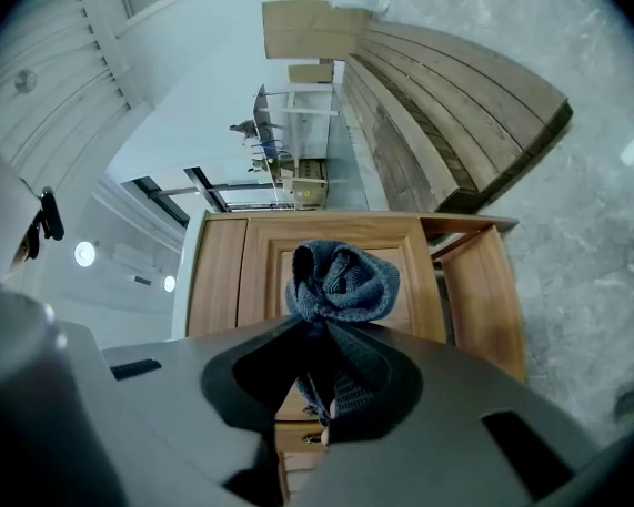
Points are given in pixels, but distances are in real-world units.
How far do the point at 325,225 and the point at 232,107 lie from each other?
242.6 centimetres

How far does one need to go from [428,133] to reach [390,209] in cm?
35.6

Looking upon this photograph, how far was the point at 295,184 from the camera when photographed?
7.148 ft

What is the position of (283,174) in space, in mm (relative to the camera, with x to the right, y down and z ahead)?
(-483, -1125, 2238)

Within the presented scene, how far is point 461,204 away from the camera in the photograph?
41.1cm

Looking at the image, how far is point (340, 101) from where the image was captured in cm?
110.8

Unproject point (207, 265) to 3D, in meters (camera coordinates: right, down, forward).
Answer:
(-0.161, 0.020, 0.224)

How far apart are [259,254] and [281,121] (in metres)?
2.01

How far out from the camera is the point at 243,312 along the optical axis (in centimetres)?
20.6

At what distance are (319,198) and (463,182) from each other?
2039 millimetres

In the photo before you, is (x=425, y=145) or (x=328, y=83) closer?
(x=425, y=145)

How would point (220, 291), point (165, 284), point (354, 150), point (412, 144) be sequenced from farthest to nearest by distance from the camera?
1. point (165, 284)
2. point (354, 150)
3. point (412, 144)
4. point (220, 291)

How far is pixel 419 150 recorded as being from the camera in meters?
0.46

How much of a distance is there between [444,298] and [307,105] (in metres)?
2.10

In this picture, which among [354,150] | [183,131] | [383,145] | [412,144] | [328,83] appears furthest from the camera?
[183,131]

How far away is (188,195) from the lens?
3.46 meters

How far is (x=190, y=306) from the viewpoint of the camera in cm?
20.3

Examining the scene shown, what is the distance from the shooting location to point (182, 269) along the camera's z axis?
0.21 metres

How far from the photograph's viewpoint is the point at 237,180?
321.1cm

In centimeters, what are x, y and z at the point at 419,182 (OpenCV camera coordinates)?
(35.1, -24.0, 49.3)

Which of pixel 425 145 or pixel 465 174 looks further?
pixel 425 145

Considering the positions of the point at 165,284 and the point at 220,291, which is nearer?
the point at 220,291

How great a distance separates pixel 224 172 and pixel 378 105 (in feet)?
10.86
